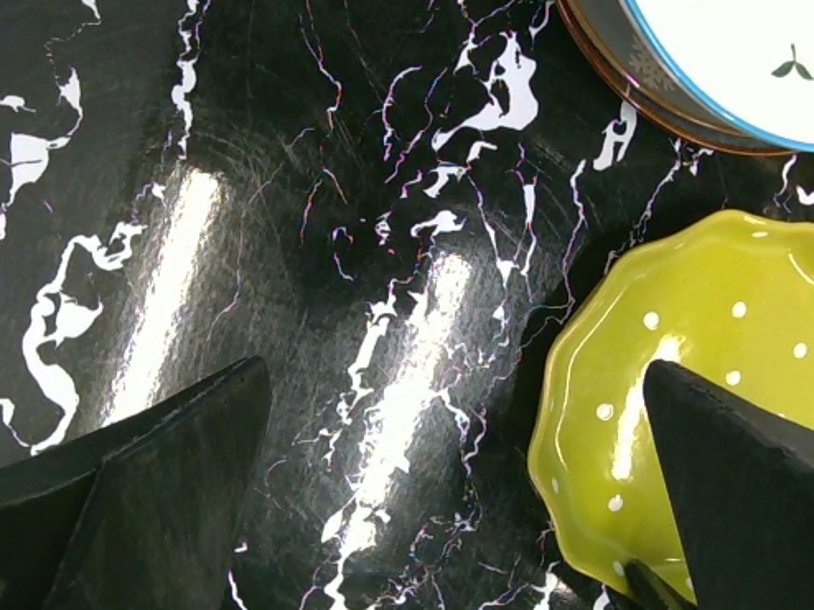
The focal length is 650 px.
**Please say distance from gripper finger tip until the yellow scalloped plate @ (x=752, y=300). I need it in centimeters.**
20.9

